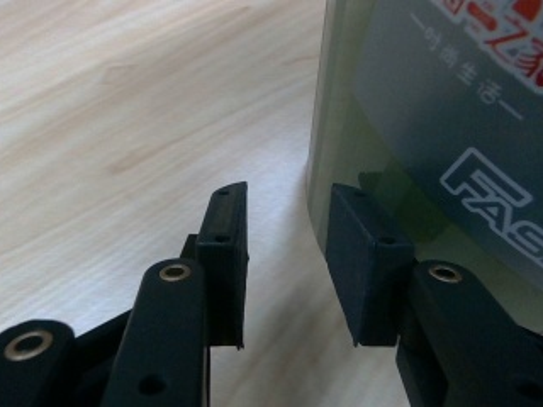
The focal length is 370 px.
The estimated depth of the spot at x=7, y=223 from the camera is 5.9 inches.
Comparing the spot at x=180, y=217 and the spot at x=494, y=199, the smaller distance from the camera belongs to the spot at x=494, y=199.
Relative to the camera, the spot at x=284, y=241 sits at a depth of 6.2 inches.
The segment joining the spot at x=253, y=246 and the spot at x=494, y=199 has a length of 3.6 inches.
